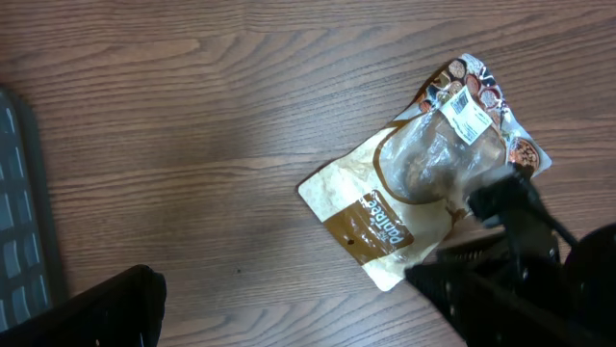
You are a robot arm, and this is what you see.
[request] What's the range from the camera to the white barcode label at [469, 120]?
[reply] Its depth is about 32 cm.
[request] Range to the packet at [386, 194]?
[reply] Somewhere near 32 cm.
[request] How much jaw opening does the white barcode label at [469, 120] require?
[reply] 5 cm or so.
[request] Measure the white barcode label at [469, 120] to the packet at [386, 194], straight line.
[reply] That's roughly 12 cm.
